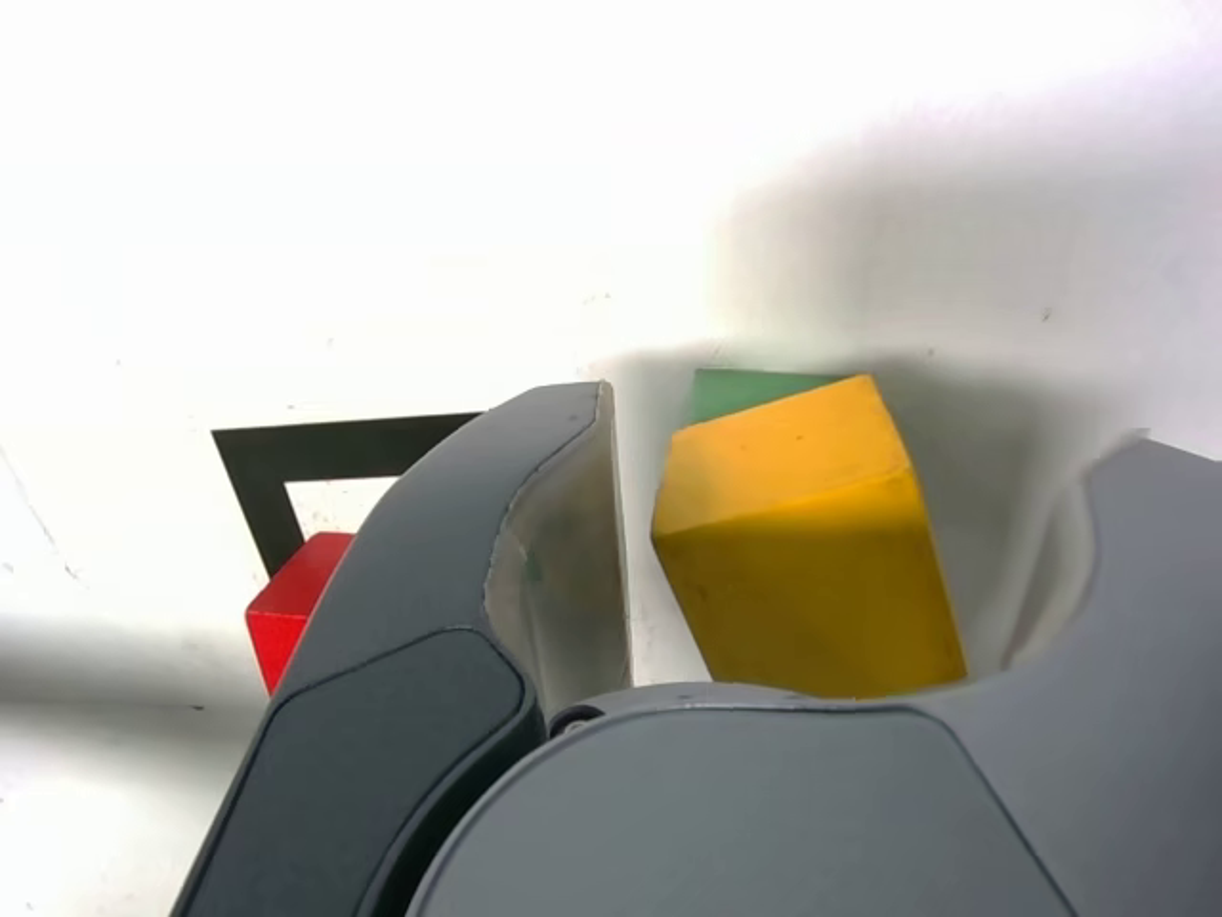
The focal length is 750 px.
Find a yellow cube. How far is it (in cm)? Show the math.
Pixel: (791, 526)
Edge pixels: (676, 596), (927, 522)
Size in pixels = sqrt((927 - 676)^2 + (596 - 522)^2) = 262 px
Actual size ≈ 4.1 cm
Depth = focal length * actual size / size in pixels = 750 * 4.1 / 262 = 11.7 cm
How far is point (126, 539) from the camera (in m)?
0.245
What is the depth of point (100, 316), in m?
0.208
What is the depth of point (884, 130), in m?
0.156
